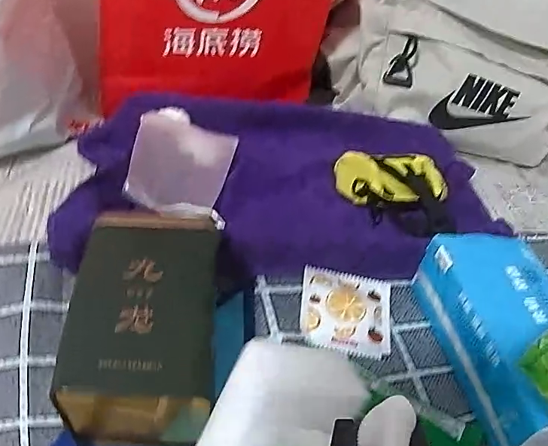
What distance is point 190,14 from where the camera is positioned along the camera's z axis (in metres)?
0.416

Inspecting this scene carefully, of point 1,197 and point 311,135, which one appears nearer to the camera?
point 1,197

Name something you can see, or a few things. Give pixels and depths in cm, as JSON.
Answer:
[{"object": "white foam", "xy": [278, 404], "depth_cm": 15.6}, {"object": "dark green tin", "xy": [135, 320], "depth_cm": 21.5}]

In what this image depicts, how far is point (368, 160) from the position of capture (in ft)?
1.321

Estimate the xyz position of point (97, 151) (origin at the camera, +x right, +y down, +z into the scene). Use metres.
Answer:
(-0.141, -0.061, 0.349)

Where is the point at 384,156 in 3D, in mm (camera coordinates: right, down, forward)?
(108, -69, 454)

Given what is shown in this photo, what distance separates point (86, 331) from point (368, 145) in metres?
0.358

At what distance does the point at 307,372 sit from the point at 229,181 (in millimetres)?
244

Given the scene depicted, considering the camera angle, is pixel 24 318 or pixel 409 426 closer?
pixel 409 426

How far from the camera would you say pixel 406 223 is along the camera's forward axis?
1.300 feet

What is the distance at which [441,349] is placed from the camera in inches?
11.88

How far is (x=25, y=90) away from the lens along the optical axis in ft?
1.203

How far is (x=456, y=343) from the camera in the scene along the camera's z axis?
280 mm

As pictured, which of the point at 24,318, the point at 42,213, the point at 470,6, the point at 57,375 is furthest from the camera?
the point at 470,6

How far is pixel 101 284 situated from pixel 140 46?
29.2 cm

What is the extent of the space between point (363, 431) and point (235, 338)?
0.196 meters

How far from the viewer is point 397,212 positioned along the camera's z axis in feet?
1.320

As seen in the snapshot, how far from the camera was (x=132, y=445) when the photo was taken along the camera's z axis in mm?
225
